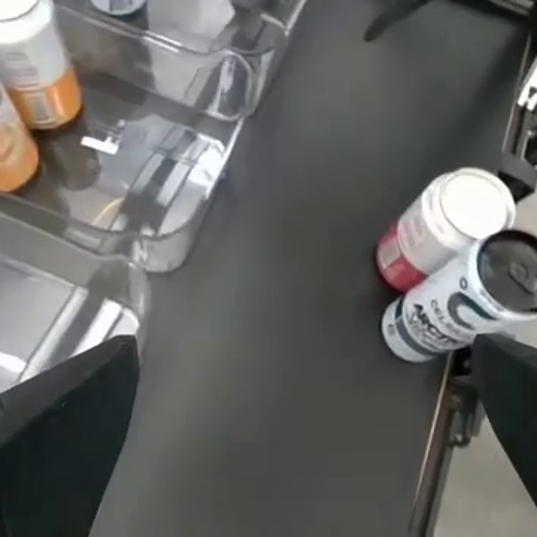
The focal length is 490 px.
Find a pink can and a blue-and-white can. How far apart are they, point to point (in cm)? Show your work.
Pink can: pixel (436, 224), depth ≈ 34.2 cm
Blue-and-white can: pixel (473, 300), depth ≈ 29.5 cm
Offset in the image plane ≈ 5.2 cm
Depth offset = 34.2 − 29.5 = 4.7 cm
Total distance = √(offset in the image plane² + depth offset²) = √(5.2² + 4.7²) = 7.0 cm
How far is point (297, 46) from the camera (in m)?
0.520
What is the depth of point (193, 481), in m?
0.373
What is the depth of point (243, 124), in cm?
47.8
